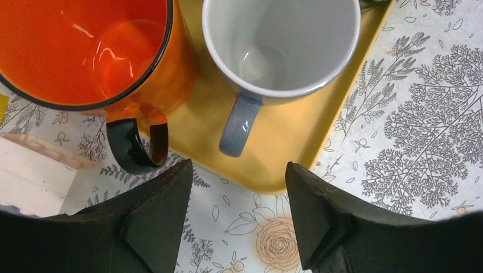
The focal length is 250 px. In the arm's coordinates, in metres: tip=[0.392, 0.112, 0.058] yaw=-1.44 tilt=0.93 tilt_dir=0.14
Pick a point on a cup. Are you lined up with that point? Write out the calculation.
Cup: pixel (281, 42)
Spot straight below the gripper: (240, 166)
Offset right in the picture ≈ 0.027 m
Offset up in the picture ≈ 0.086 m
Picture right, in the arm's axes = (cos(yaw), sin(yaw)) = (cos(-1.44), sin(-1.44)) = (0.130, -0.991)
Picture up, in the arm's axes = (-sin(yaw), cos(yaw)) = (0.991, 0.130)
Move = offset right · picture right + offset up · picture up = 0.027 · (0.130, -0.991) + 0.086 · (0.991, 0.130) = (0.089, -0.016) m
Target = tip + move = (0.392, 0.112) + (0.089, -0.016) = (0.481, 0.096) m
Length of the move = √(0.089² + (-0.016)²) = 0.090 m
Lined up (within 0.02 m)? 0.090 ≥ 0.02, so no
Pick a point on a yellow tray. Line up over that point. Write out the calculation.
Yellow tray: pixel (292, 126)
Spot straight below the gripper: (240, 166)
Offset right in the picture ≈ 0.040 m
Offset up in the picture ≈ 0.031 m
Picture right, in the arm's axes = (cos(yaw), sin(yaw)) = (cos(-1.44), sin(-1.44)) = (0.130, -0.991)
Picture up, in the arm's axes = (-sin(yaw), cos(yaw)) = (0.991, 0.130)
Move = offset right · picture right + offset up · picture up = 0.040 · (0.130, -0.991) + 0.031 · (0.991, 0.130) = (0.036, -0.036) m
Target = tip + move = (0.392, 0.112) + (0.036, -0.036) = (0.428, 0.076) m
Length of the move = √(0.036² + (-0.036)²) = 0.051 m
Already lined up (within 0.02 m)? 0.051 ≥ 0.02, so no
